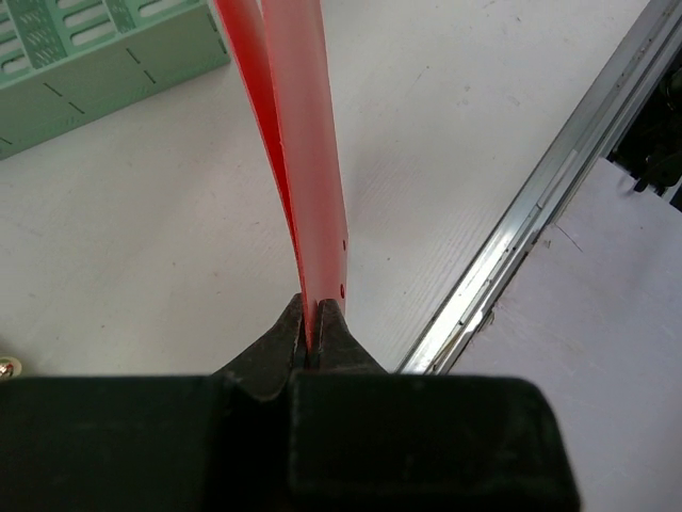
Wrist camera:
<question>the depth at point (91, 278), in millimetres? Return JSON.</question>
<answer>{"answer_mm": 426}</answer>
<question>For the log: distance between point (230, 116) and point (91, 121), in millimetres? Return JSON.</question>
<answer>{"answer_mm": 150}</answer>
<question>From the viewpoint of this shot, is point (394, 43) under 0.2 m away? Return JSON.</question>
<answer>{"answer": false}</answer>
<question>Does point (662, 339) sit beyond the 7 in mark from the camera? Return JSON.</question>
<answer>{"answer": true}</answer>
